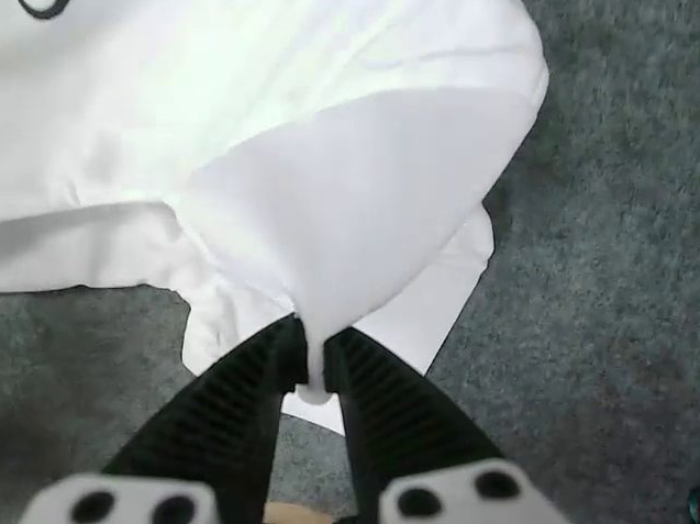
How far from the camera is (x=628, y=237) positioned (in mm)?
222

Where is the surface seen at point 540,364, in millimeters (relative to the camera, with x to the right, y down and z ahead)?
(91, 49, 242)

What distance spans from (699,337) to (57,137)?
0.301m

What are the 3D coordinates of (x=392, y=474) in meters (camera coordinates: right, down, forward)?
(0.007, 0.034, 0.082)

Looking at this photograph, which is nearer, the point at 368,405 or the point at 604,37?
the point at 368,405

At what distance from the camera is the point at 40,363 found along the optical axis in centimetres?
25.2

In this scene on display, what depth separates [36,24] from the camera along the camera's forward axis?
20.5cm

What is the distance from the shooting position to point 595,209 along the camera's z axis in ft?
0.717

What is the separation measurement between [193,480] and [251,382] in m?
0.027

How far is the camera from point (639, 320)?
233 millimetres

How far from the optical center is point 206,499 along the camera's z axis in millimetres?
73

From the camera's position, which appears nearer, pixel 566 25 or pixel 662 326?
pixel 566 25

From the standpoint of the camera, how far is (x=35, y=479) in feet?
0.895

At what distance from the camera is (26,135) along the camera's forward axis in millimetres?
214

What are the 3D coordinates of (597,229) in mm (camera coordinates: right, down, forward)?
(108, -14, 221)

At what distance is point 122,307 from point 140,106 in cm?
9.7

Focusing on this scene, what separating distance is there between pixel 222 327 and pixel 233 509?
6.07 inches

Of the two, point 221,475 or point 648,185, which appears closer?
point 221,475

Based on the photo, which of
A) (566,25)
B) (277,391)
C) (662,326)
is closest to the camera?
(277,391)

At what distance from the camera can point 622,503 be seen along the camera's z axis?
0.868 ft

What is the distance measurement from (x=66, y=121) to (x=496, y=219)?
189mm

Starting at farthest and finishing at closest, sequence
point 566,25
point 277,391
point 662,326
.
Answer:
point 662,326
point 566,25
point 277,391
